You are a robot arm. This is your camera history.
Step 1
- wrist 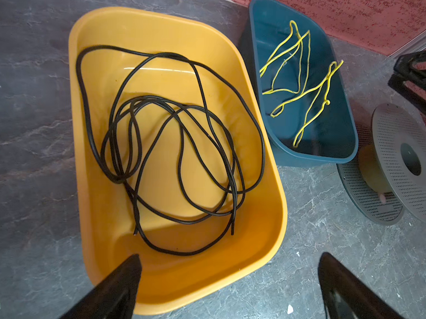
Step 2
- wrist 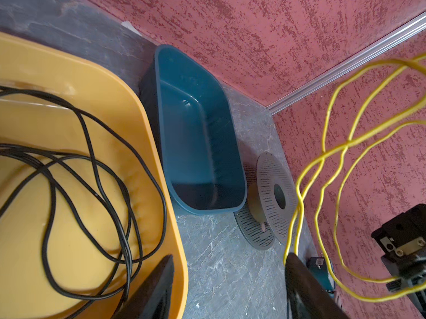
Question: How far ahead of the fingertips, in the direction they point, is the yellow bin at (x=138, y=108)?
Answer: approx. 14.3 centimetres

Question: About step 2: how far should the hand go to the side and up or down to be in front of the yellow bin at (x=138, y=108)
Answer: 9.6 centimetres left / 4.2 centimetres up

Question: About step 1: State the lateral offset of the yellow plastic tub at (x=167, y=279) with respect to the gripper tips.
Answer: 4.9 centimetres left

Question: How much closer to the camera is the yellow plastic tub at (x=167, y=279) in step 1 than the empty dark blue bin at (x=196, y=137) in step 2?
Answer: 20.9 centimetres

